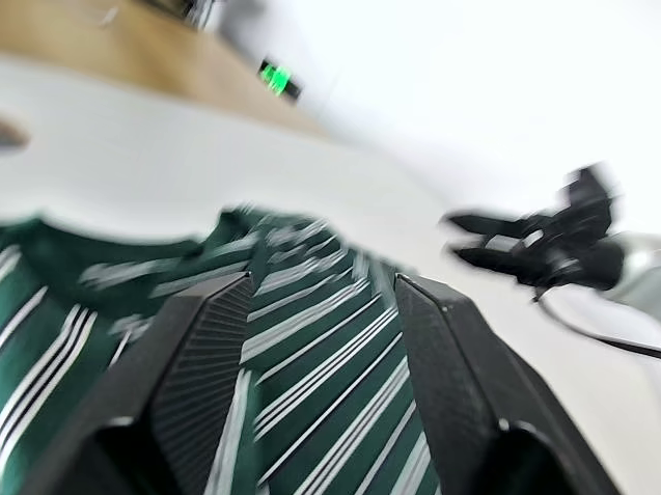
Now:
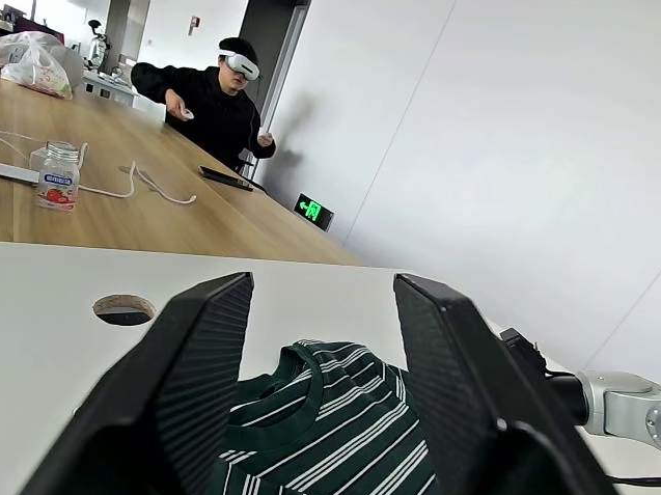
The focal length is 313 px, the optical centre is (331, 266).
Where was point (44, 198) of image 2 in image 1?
out of view
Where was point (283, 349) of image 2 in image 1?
[226, 206]
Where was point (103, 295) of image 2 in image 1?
out of view
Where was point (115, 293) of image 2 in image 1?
out of view
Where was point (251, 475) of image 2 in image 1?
hidden
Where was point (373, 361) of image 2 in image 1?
[336, 234]
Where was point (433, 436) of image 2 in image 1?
on the gripper
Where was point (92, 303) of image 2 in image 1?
out of view
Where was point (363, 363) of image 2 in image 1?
[325, 235]
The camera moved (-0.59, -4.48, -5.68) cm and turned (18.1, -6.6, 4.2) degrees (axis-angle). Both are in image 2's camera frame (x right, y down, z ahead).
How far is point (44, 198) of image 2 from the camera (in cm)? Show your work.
In image 1: out of view, so can't triangulate
Estimated depth ≈ 38.5 cm
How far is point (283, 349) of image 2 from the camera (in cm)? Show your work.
In image 1: (226, 206)
Lens distortion: small
With the camera's turn undone = (226, 206) rotated by (-18.1, 6.6, -4.2) degrees = (265, 312)
Shift in y = 312 - 349 = -37 px
Pixels from centre = 312 - 266 = 46 px
Depth = (focal length * move down - pixels from centre * move ahead) / shift = (313 * (-4.48) - 46 * (-5.68)) / (-37) = (-1402.24 - (-261.28)) / (-37) = -1140.96 / (-37) = 30.8 cm
